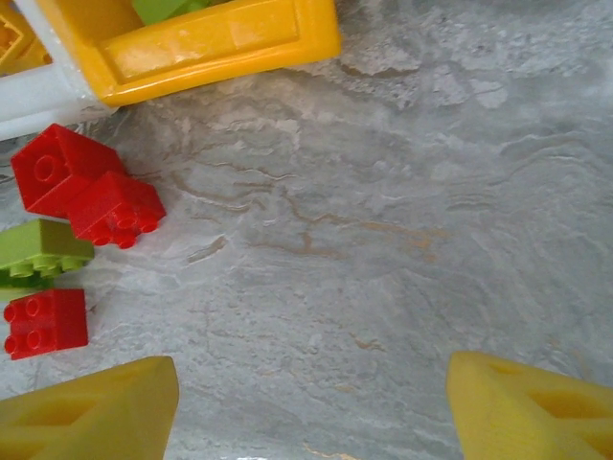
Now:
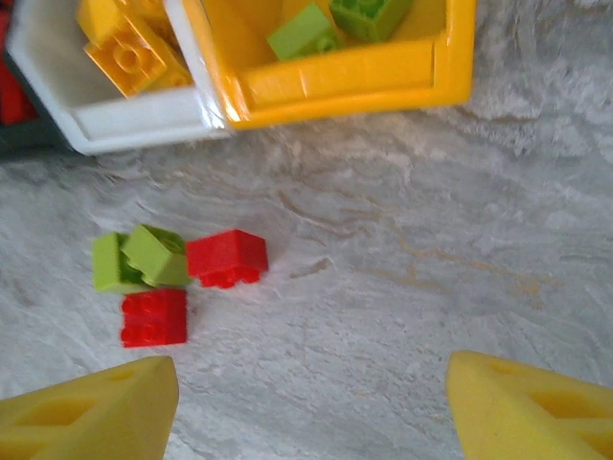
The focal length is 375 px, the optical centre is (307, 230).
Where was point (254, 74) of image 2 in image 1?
[115, 43]
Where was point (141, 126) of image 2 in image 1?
[7, 114]
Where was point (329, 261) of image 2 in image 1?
[226, 239]
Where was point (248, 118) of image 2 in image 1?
[117, 91]
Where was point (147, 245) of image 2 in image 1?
[24, 244]
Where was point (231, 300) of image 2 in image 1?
[129, 293]
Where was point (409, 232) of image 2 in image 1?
[302, 199]
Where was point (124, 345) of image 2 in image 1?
[12, 357]
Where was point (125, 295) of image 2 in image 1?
[10, 302]
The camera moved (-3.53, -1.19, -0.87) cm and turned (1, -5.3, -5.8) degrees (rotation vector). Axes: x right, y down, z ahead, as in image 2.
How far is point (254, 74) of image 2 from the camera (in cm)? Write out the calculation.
Match in image 1: (115, 43)
Lens distortion: small
With the camera's turn undone = (115, 43) rotated by (-1, 5.3, 5.8) degrees = (177, 42)
Disparity in x = 177 - 254 = -77 px
Pixels from centre = 177 - 307 = -130 px
Depth = (focal length * move right - pixels from centre * move ahead) / disparity = (375 * (-3.53) - (-130) * (-0.87)) / (-77) = (-1323.75 - 113.1) / (-77) = -1436.85 / (-77) = 18.7 cm
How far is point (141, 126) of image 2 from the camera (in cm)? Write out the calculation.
Match in image 1: (7, 114)
Lens distortion: small
With the camera's turn undone = (7, 114) rotated by (-1, 5.3, 5.8) degrees = (73, 102)
Disparity in x = 73 - 141 = -68 px
Pixels from centre = 73 - 307 = -234 px
Depth = (focal length * move right - pixels from centre * move ahead) / disparity = (375 * (-3.53) - (-234) * (-0.87)) / (-68) = (-1323.75 - 203.58) / (-68) = -1527.33 / (-68) = 22.5 cm
